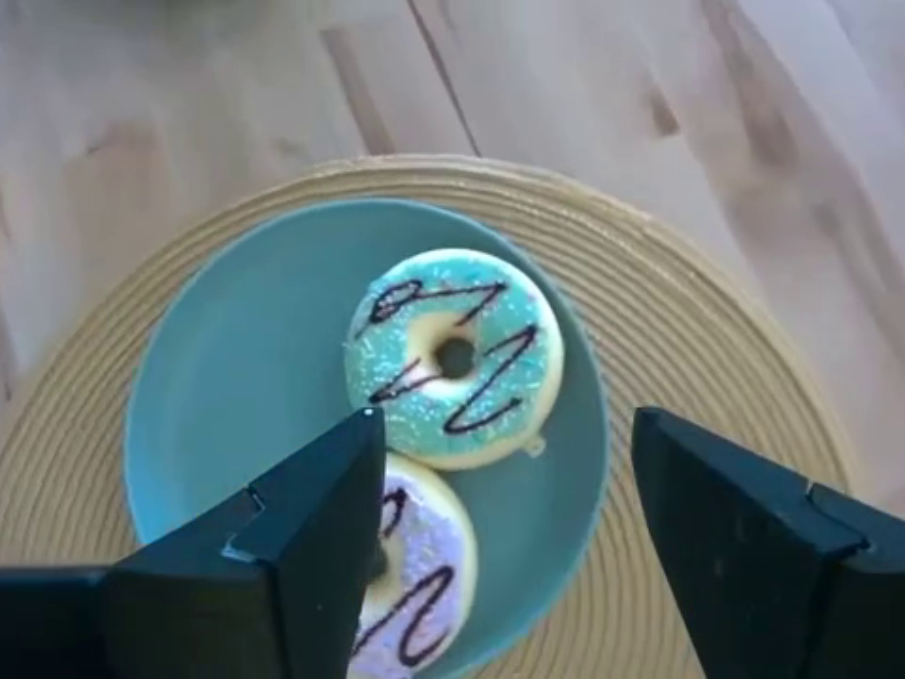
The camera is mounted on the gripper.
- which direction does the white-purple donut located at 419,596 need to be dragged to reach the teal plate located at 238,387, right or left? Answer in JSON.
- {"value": "left"}
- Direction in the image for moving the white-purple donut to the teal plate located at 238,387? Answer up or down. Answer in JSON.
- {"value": "up"}
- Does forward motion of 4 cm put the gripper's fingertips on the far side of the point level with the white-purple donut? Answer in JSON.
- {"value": false}
